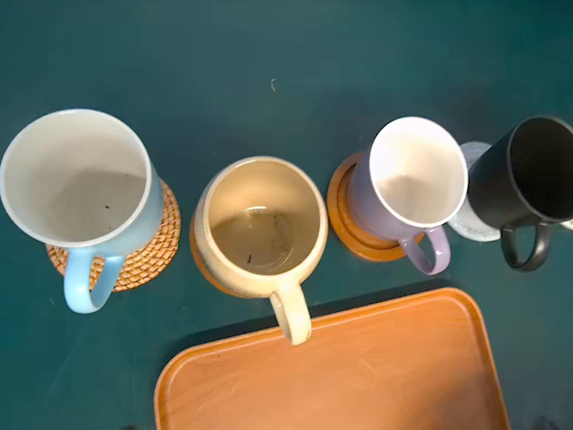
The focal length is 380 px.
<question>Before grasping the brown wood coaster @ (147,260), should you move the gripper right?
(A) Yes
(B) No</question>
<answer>B</answer>
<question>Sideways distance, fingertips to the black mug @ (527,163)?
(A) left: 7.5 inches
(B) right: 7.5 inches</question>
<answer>B</answer>
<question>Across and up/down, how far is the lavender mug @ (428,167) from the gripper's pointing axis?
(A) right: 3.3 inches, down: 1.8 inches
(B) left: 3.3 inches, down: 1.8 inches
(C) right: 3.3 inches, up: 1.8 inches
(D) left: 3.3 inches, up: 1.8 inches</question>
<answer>A</answer>
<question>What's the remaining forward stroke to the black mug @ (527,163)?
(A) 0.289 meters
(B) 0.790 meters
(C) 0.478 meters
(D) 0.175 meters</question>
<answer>A</answer>
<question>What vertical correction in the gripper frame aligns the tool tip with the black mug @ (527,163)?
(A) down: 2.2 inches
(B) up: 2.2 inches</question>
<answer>A</answer>
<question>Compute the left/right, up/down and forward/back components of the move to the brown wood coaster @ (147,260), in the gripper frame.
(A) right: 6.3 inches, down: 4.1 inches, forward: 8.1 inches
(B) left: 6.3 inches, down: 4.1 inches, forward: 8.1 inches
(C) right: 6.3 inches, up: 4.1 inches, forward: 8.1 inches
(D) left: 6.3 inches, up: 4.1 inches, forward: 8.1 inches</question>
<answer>B</answer>
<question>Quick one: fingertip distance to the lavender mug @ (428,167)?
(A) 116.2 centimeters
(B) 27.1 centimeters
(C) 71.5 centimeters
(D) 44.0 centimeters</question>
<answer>B</answer>
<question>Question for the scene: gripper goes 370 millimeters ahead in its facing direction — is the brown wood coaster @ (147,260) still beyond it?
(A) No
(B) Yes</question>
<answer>A</answer>
